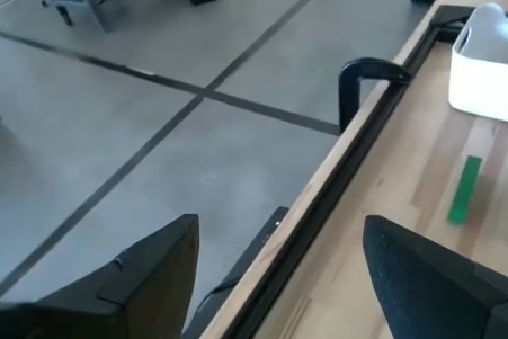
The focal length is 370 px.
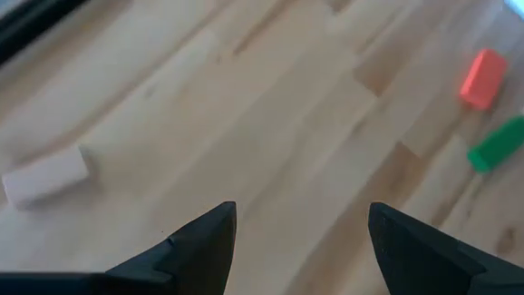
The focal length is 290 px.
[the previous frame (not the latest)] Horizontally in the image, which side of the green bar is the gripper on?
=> Left.
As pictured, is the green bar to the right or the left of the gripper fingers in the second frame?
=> Right.
